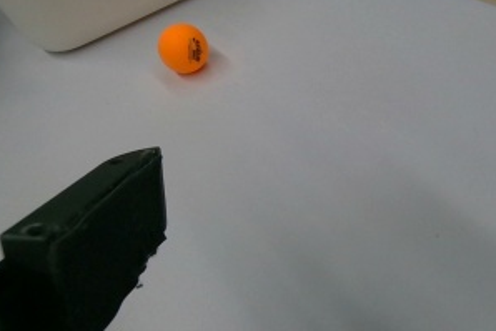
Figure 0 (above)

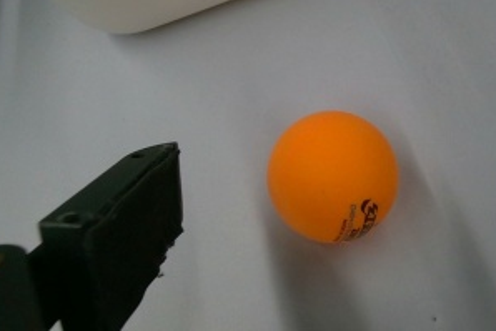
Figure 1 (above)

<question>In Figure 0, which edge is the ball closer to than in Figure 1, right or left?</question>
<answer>Left</answer>
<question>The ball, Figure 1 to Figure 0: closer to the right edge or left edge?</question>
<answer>Left edge</answer>
